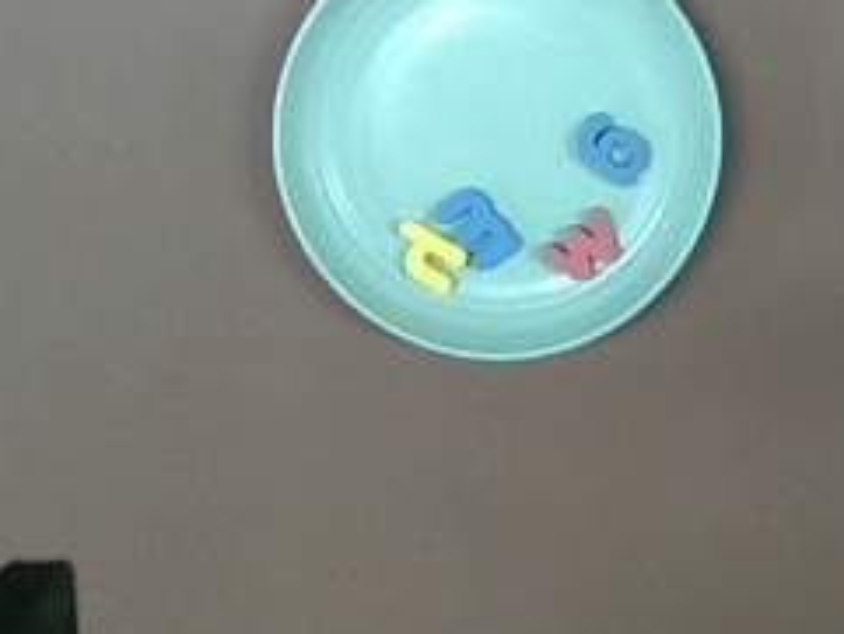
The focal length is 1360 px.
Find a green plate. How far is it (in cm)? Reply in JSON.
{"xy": [450, 43], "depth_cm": 62.0}
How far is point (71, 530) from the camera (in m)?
0.65
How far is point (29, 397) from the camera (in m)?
0.64
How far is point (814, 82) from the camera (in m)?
0.62
